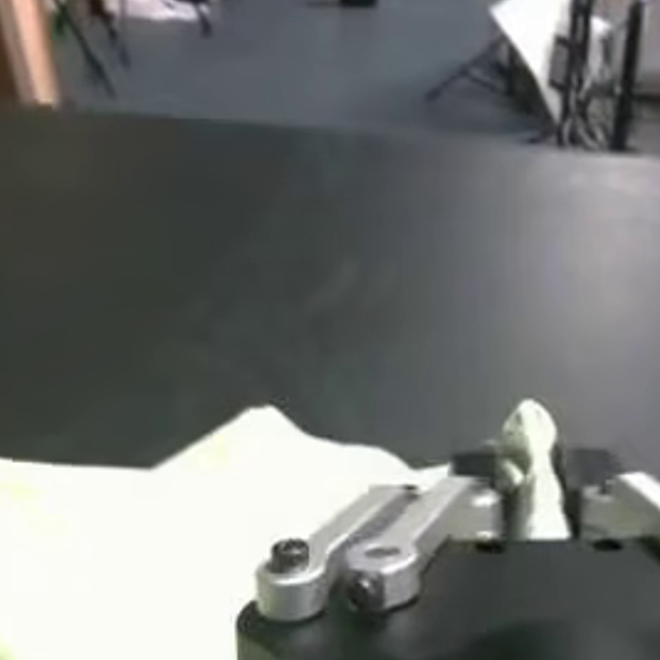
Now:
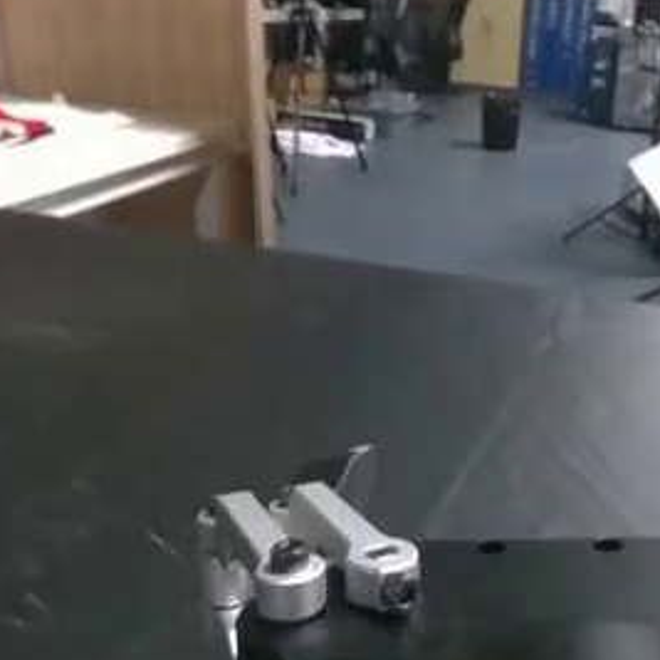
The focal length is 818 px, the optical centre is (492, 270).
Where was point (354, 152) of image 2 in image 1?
[195, 13]
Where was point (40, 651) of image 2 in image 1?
out of view
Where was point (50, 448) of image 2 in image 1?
out of view
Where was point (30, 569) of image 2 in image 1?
out of view
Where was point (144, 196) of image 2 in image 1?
out of view
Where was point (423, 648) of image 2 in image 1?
on the gripper
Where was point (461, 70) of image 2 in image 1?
out of view
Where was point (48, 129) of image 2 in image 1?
out of view
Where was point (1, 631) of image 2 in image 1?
out of view
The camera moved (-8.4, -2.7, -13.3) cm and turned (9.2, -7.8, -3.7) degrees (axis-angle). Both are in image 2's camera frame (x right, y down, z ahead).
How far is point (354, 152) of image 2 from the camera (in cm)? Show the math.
In image 1: (195, 13)
Lens distortion: small
Without the rotation = (195, 13) rotated by (-9.2, 7.8, 3.7) degrees = (336, 145)
Disparity in x = 336 - 354 = -18 px
Pixels from centre = 336 - 492 = -156 px
Depth = (focal length × move right - pixels from centre × move ahead) / disparity = (818 × (-8.4) - (-156) × (-13.3)) / (-18) = (-6871.2 - 2074.8) / (-18) = -8946 / (-18) = 497.0 cm
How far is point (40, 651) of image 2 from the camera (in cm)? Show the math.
In image 1: out of view, so can't triangulate
Depth by eye ≈ 29.5 cm
